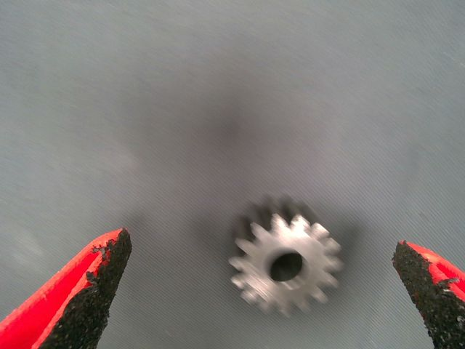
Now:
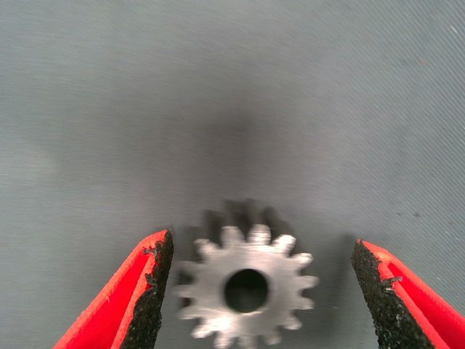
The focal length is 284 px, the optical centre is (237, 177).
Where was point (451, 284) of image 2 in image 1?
hidden
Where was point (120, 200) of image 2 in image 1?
[184, 191]
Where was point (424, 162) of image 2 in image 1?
[431, 172]
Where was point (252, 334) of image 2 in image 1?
[287, 300]
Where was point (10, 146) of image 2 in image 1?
[103, 145]
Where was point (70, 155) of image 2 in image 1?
[148, 153]
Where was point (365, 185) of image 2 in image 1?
[380, 188]
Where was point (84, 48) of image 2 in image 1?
[166, 71]
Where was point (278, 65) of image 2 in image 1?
[316, 89]
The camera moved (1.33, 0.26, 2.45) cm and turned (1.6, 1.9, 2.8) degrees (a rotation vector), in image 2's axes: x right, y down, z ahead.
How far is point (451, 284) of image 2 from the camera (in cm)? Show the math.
Match in image 1: hidden, so can't triangulate
Depth ≈ 11.9 cm
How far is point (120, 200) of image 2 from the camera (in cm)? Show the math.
Match in image 1: (184, 191)
Lens distortion: small
With the camera's turn undone = (184, 191) rotated by (-1.6, -1.9, -2.8) degrees = (175, 202)
Parallax in x = 175 − 120 = 55 px
Pixels from centre = 175 − 237 = -62 px
Depth = (focal length × move right − pixels from centre × move ahead) ÷ parallax = (284 × 1.33 − (-62) × 2.45) ÷ 55 = (377.72 − (-151.9)) ÷ 55 = 529.62 ÷ 55 = 9.6 cm
